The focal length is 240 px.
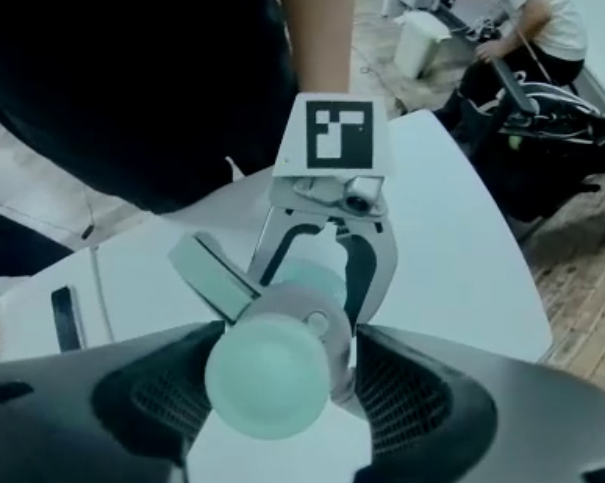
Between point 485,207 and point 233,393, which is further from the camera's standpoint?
point 485,207

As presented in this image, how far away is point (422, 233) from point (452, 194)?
110 mm

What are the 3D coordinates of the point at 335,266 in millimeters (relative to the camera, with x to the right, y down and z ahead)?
(55, 42, 394)

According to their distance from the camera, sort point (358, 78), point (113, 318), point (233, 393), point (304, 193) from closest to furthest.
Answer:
point (233, 393), point (304, 193), point (113, 318), point (358, 78)

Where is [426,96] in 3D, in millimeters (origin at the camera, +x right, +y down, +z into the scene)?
(878, -988, 1363)

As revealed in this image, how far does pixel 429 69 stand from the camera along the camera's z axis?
4.612 ft

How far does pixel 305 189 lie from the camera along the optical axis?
198mm

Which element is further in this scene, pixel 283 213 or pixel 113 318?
pixel 113 318

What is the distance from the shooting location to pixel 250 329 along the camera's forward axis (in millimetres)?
73

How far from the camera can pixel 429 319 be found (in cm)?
37.6

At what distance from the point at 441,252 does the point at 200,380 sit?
0.430 m

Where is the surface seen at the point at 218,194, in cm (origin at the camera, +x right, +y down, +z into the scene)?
(-15.7, -8.5, 41.6)

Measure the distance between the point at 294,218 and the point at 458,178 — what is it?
409 mm

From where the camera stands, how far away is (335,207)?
0.202 m

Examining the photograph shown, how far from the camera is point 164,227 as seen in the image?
0.402 metres

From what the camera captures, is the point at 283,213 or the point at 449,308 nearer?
the point at 283,213

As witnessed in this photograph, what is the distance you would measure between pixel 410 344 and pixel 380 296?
0.146 metres

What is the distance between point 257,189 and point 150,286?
0.263m

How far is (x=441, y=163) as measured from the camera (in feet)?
1.413

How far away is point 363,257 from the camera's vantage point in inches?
8.99

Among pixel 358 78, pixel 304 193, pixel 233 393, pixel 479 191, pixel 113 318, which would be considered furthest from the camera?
pixel 358 78

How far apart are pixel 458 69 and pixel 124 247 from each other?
236.5 cm

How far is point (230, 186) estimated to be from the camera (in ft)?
1.378
